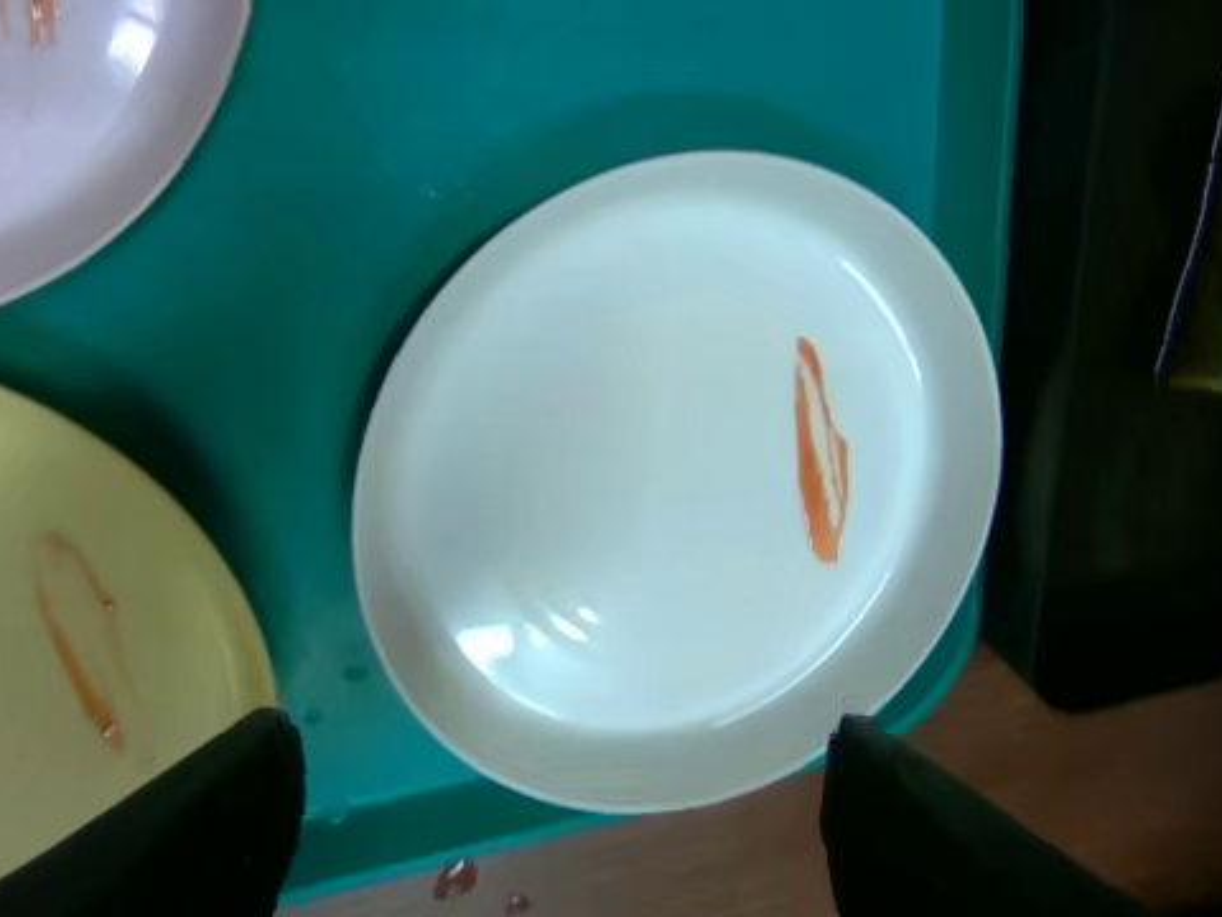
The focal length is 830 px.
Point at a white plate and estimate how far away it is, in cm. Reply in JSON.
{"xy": [637, 627], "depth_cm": 25.0}
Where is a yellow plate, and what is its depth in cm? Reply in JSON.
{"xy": [3, 638], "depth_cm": 20.2}
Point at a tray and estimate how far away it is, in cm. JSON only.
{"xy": [416, 115], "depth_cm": 19.6}
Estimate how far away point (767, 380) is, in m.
0.24
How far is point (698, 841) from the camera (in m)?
0.28
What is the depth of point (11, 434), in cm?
18.7
